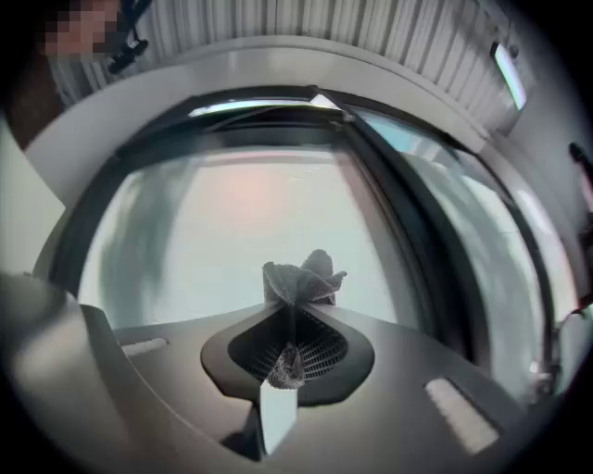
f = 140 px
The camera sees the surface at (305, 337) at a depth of 8.8 centimeters.
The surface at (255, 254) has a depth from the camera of 21.9 centimeters.
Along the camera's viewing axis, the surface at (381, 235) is 21.5 centimeters out.
